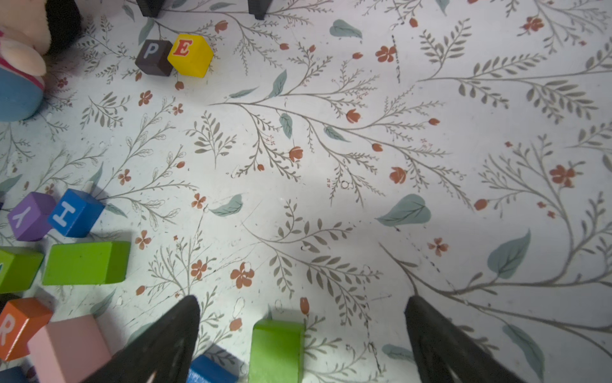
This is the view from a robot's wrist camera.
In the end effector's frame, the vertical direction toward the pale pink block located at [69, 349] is down.
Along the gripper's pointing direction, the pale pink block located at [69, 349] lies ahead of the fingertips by 1.8 cm.
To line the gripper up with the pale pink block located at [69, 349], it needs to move 15.5 cm left.
